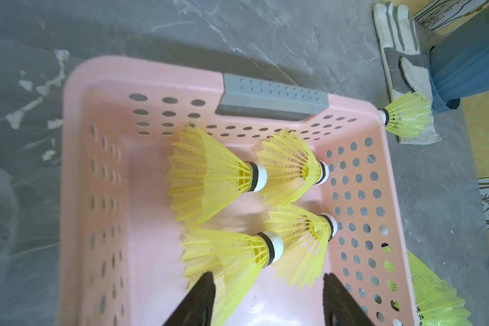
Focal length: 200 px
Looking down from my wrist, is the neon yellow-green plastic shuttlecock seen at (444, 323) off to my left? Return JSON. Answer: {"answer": false}
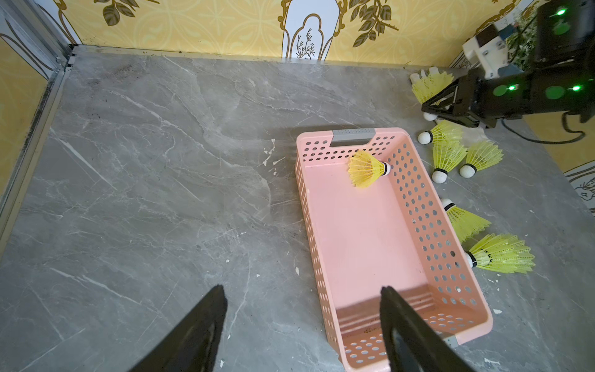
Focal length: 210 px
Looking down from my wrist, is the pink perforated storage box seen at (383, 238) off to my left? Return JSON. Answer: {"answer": false}
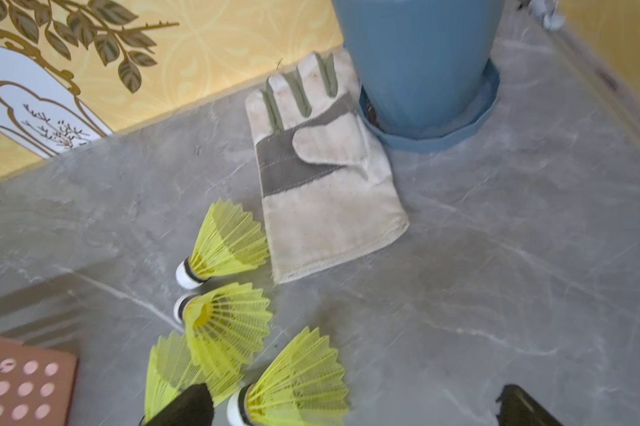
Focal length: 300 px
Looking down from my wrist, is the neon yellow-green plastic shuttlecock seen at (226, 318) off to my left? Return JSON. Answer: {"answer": true}
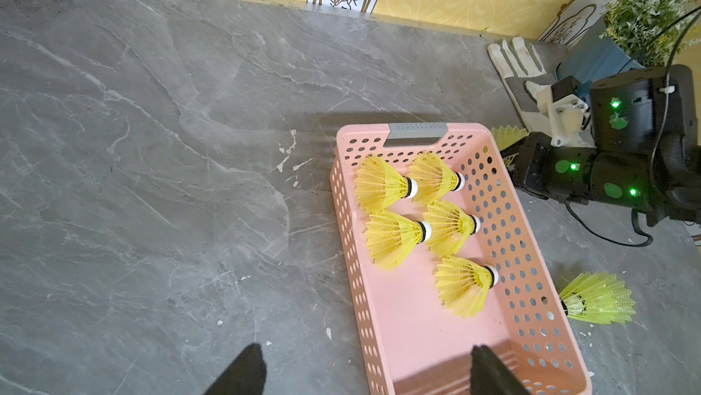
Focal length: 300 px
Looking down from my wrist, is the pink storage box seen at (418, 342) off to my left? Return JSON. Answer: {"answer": false}
